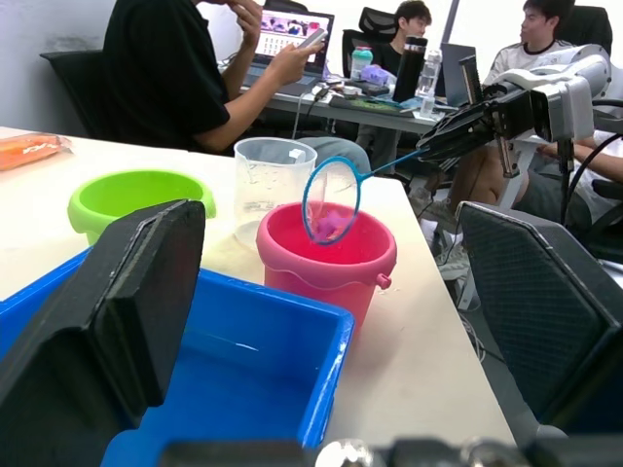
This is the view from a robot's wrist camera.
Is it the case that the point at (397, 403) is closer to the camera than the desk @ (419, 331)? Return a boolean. true
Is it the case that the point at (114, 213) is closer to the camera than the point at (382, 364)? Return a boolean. false
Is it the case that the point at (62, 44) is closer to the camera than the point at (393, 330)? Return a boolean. false
